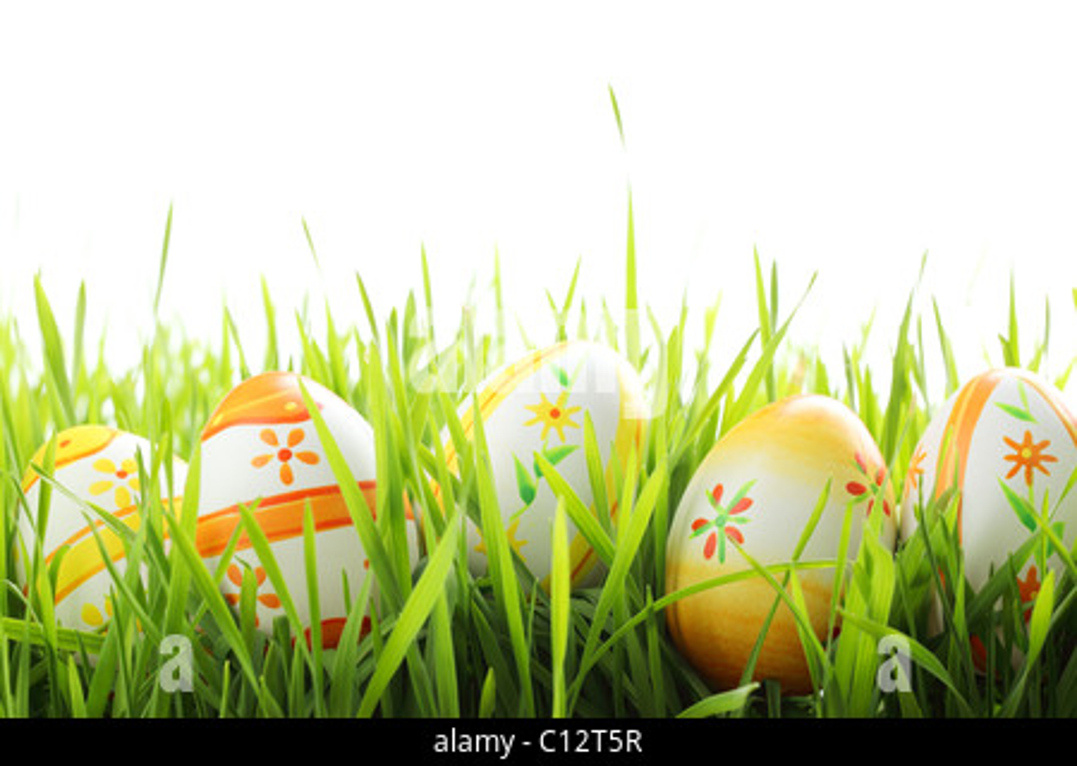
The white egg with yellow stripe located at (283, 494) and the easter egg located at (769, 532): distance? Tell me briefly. Close to 93 millimeters.
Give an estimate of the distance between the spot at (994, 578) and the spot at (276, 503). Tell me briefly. I'd say 136 millimeters.
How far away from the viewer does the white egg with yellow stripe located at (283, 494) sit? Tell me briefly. That's 383 millimeters.
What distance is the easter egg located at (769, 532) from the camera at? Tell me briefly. Depth: 377 millimeters.
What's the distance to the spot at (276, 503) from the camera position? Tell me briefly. 383 millimeters, roughly.
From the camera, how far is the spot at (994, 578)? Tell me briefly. Estimated at 374 millimeters.
